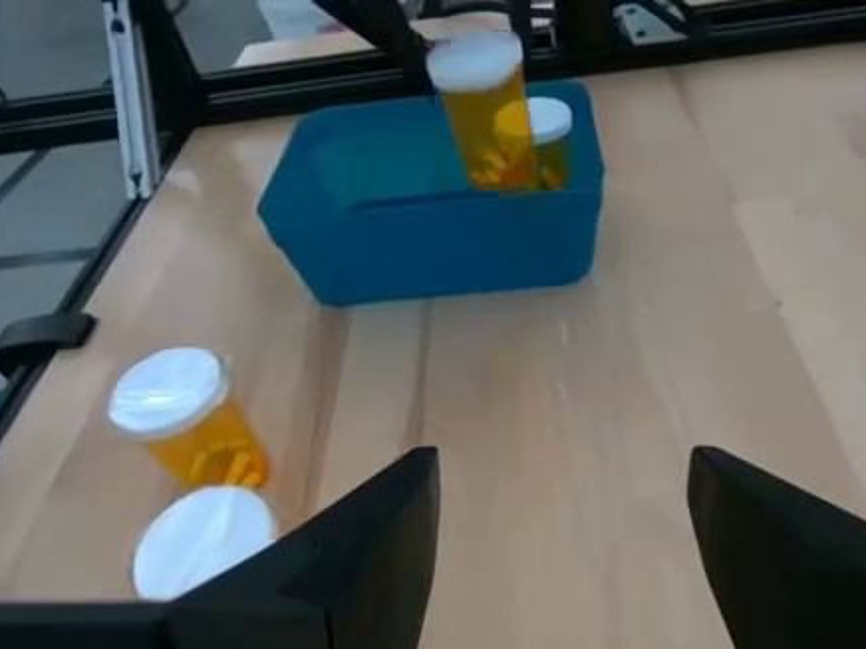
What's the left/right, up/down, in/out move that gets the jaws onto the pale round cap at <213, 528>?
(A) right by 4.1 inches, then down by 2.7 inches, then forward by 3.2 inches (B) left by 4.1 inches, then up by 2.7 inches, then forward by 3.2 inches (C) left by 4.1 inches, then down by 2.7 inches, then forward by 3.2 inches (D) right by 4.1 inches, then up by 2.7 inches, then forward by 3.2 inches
C
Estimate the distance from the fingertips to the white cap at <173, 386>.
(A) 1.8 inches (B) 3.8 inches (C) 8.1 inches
C
